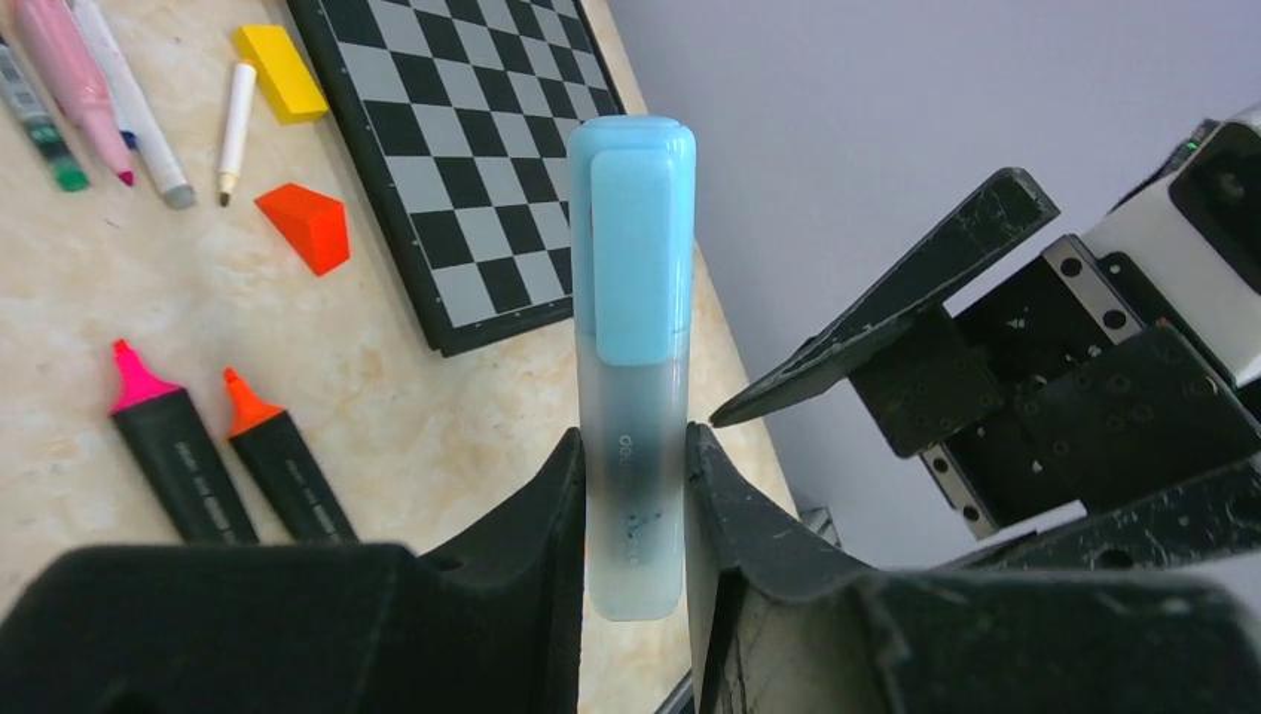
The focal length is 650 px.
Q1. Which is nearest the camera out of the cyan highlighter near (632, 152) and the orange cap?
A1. cyan highlighter

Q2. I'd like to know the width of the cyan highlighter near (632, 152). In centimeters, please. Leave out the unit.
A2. 2.2

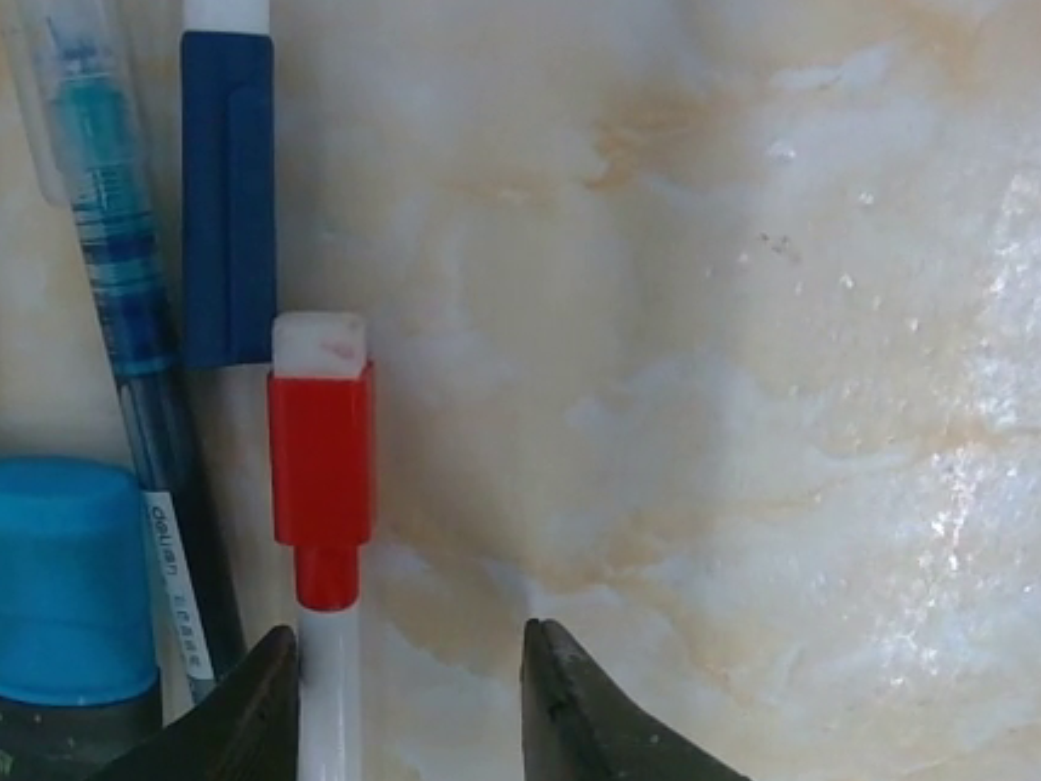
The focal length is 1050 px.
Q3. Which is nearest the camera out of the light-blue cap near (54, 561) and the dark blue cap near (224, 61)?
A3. dark blue cap

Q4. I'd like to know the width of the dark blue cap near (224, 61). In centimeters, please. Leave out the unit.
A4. 1.1

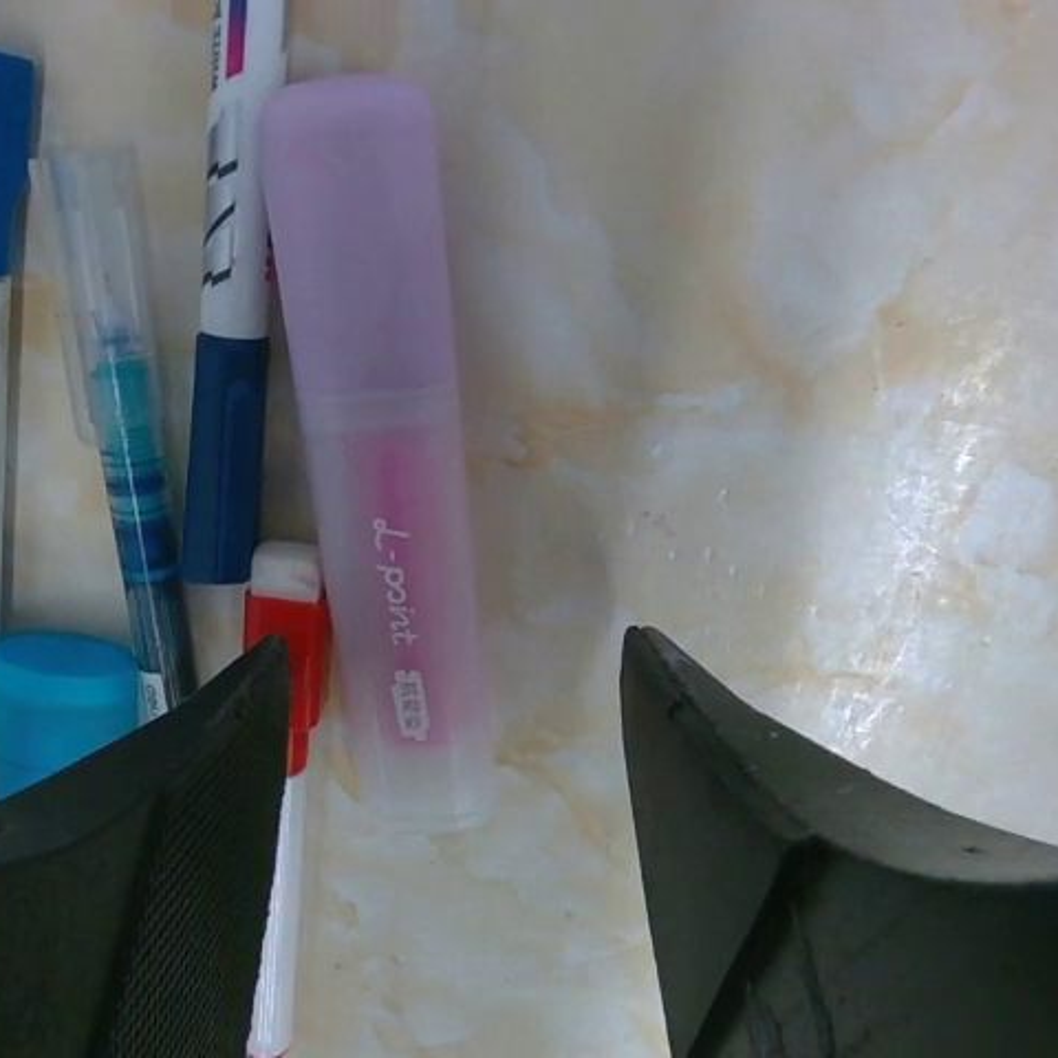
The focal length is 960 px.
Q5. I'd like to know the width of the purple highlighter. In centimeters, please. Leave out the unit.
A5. 2.3

